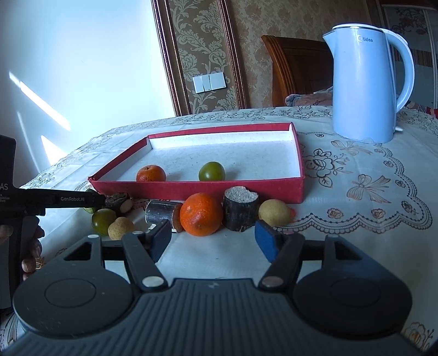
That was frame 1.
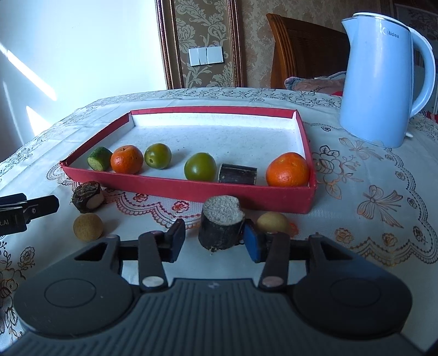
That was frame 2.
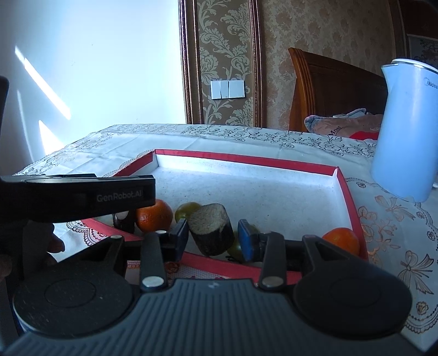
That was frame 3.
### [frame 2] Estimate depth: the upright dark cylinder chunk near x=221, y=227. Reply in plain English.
4.9 in from the camera.

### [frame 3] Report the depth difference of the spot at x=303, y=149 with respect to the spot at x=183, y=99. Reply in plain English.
My estimate is -18.8 in.

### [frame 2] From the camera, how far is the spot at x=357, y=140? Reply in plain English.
Looks like 10.9 in.

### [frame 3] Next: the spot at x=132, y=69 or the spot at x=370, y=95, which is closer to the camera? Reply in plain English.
The spot at x=132, y=69, I think.

